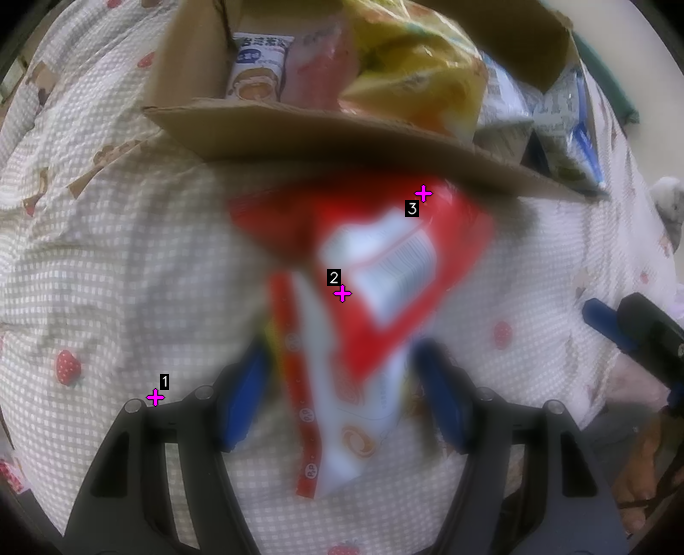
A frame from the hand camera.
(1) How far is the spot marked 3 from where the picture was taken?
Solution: Around 9.6 cm
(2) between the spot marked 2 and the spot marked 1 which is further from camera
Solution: The spot marked 1
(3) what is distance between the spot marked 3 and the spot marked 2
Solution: Around 5.1 cm
